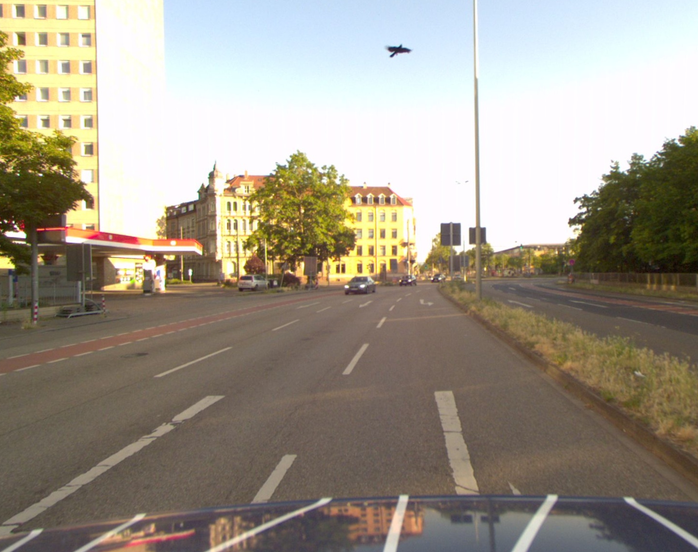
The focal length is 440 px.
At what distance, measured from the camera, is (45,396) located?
7160 millimetres

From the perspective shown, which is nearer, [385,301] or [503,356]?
[503,356]

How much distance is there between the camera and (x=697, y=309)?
1675cm

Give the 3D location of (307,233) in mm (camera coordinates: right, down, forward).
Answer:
(-4568, -5244, 55797)

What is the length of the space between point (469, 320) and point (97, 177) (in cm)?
4613

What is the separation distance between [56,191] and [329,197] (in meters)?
41.4

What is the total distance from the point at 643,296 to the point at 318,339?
23698mm

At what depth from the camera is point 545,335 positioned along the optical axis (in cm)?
883

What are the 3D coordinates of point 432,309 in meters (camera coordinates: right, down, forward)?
(3.80, 1.45, 18.76)

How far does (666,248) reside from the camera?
25.7 m

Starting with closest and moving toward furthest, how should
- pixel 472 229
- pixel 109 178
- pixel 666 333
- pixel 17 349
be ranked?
1. pixel 666 333
2. pixel 17 349
3. pixel 472 229
4. pixel 109 178

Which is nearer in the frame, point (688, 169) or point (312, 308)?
point (312, 308)

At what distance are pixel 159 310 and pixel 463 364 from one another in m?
19.9

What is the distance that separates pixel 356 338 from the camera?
37.3 ft

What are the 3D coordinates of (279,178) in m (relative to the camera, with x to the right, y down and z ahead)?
(-7.40, -11.13, 51.57)

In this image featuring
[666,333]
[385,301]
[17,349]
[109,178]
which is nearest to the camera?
[666,333]

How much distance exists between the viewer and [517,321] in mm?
10631

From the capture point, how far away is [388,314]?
695 inches

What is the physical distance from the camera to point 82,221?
48.4m

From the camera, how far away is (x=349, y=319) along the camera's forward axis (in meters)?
16.3

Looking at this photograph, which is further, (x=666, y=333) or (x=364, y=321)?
(x=364, y=321)

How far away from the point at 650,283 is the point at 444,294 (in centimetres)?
2096

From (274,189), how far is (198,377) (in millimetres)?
52410
